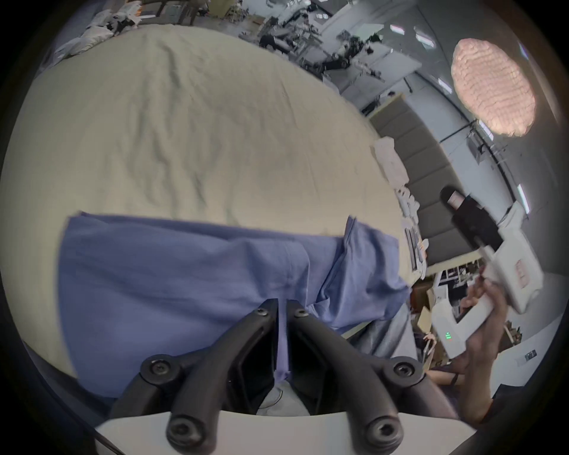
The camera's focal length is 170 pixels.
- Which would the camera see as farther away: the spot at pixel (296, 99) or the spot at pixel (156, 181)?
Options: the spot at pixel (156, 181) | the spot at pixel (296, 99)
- the spot at pixel (296, 99)
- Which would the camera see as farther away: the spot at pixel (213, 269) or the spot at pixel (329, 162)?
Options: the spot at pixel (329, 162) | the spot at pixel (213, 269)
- the spot at pixel (329, 162)
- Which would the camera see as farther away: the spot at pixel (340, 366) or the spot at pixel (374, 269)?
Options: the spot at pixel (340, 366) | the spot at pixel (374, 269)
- the spot at pixel (374, 269)
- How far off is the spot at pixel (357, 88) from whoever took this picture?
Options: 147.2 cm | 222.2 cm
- 222.2 cm
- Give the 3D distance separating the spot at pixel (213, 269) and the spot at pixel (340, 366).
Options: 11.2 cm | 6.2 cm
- 11.2 cm
